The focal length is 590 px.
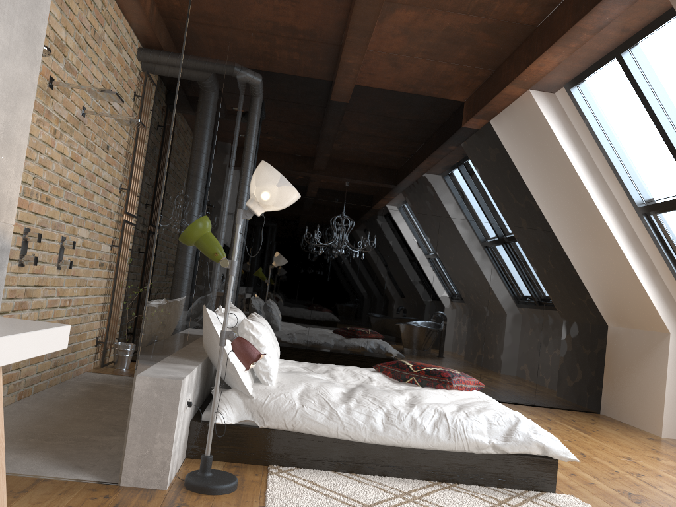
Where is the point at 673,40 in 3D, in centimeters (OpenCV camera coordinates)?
(240, -153, 420)

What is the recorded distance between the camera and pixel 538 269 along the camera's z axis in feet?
22.1

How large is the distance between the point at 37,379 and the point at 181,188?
6.94 feet

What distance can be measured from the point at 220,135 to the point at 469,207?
3.35 m

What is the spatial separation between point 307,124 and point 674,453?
4.75 meters

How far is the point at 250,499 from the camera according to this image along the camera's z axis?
8.74 ft

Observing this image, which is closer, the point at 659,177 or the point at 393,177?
the point at 659,177

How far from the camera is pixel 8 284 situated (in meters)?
3.58

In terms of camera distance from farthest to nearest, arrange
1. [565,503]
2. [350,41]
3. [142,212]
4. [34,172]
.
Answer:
[142,212] → [350,41] → [34,172] → [565,503]

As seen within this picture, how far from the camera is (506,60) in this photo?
18.1ft

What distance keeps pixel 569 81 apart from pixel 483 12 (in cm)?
123

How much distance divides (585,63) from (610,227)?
5.37ft

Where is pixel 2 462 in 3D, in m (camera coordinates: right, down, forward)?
(-0.98, 0.61, 1.71)

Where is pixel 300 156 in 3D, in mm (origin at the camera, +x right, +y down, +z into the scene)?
(-425, -1089, 6548)

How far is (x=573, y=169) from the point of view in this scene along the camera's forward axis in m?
5.73

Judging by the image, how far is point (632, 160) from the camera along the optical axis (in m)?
5.28

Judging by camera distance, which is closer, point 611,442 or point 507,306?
point 611,442

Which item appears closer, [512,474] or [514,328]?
[512,474]

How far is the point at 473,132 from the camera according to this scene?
6.75m

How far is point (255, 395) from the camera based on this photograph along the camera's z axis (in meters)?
3.25

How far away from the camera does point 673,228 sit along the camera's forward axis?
5.29 m

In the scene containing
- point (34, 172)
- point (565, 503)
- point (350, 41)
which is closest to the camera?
point (565, 503)

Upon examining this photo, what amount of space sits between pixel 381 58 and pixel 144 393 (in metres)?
4.30
